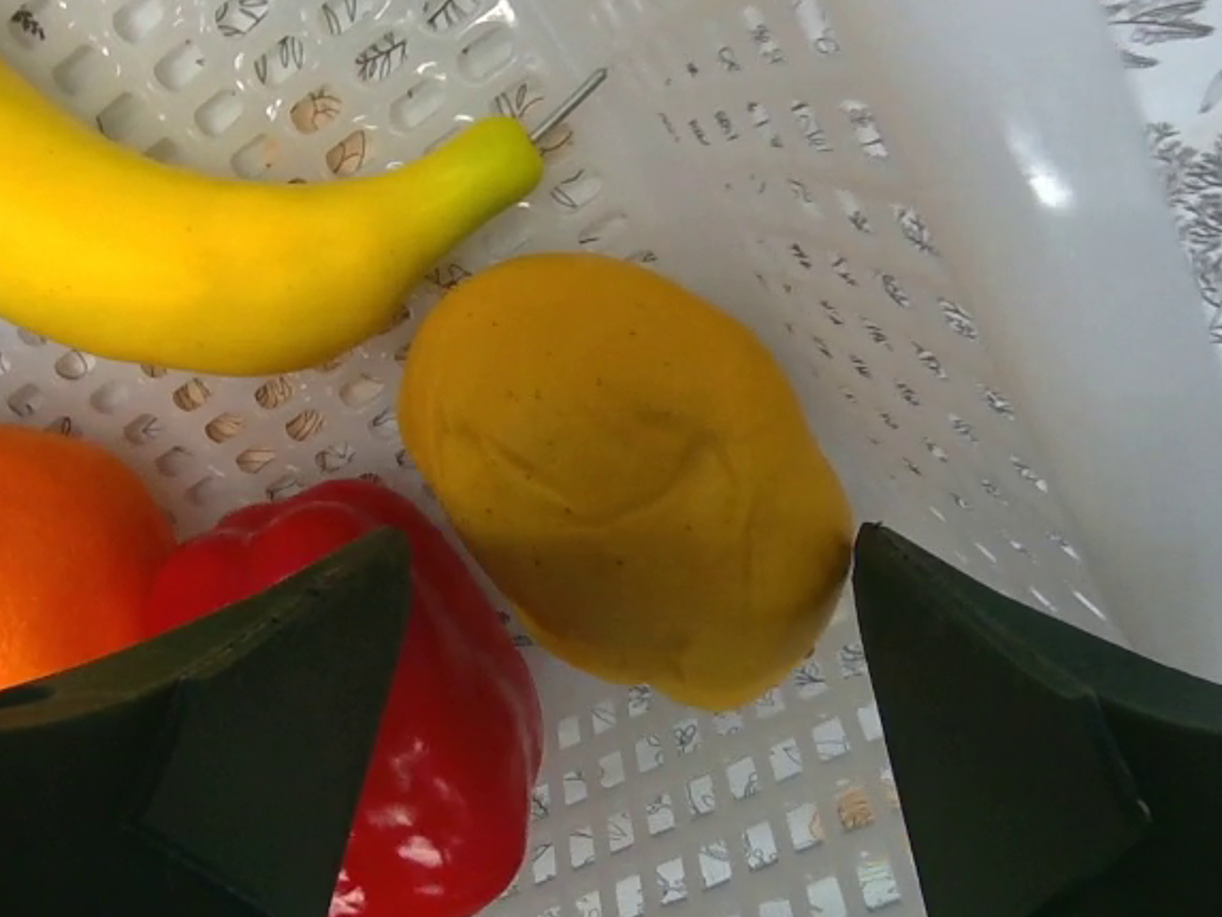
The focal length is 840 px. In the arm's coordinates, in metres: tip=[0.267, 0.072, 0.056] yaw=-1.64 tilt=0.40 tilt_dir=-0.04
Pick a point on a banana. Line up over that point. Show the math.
Banana: at (122, 256)
Where the gripper would land: (630, 545)
Error right in the image ≈ -0.081 m
Error up in the image ≈ 0.051 m
Image right, in the arm's axes = (cos(yaw), sin(yaw)) = (cos(-1.64), sin(-1.64)) = (-0.069, -0.998)
Image up, in the arm's axes = (-sin(yaw), cos(yaw)) = (0.998, -0.069)
Move = error right * image right + error up * image up = -0.081 * (-0.069, -0.998) + 0.051 * (0.998, -0.069) = (0.056, 0.077) m
Goal = tip + move = (0.267, 0.072) + (0.056, 0.077) = (0.323, 0.149) m
Length of the move = sqrt(0.056^2 + 0.077^2) = 0.095 m
Lined up before moving (within 0.02 m)? 0.095 >= 0.02, so no
